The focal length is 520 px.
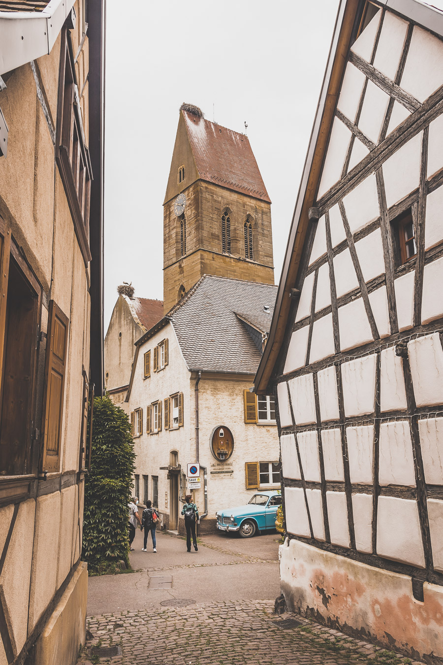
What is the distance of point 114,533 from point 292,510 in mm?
6028

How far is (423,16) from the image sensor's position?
581 cm

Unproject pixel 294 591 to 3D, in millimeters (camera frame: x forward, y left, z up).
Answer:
(7980, -1113, -3938)

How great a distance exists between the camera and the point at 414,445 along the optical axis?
18.6 ft

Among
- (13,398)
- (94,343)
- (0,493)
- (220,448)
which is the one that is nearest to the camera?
(0,493)

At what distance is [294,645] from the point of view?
6.54 m

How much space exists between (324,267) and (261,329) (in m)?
15.9

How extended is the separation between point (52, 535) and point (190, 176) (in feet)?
129

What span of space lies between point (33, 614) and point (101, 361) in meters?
6.89

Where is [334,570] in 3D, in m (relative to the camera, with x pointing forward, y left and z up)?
(7.05, -1.52, -3.20)

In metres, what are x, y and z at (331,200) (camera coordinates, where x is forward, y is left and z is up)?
(7.75, -1.62, 1.95)

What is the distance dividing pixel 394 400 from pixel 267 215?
39092 mm

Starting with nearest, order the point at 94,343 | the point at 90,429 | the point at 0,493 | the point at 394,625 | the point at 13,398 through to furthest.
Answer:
the point at 0,493 < the point at 13,398 < the point at 394,625 < the point at 90,429 < the point at 94,343

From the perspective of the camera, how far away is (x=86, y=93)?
24.8 ft

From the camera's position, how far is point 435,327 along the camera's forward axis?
5.38 metres

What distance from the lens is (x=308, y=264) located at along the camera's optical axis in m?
8.27

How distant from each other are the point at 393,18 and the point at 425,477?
18.3 ft

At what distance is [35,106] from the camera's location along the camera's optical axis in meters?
3.26

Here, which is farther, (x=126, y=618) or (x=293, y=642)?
(x=126, y=618)

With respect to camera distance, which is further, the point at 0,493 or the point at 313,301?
the point at 313,301

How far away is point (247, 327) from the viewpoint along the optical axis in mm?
24156

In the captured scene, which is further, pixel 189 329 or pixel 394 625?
pixel 189 329

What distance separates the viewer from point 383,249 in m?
6.40
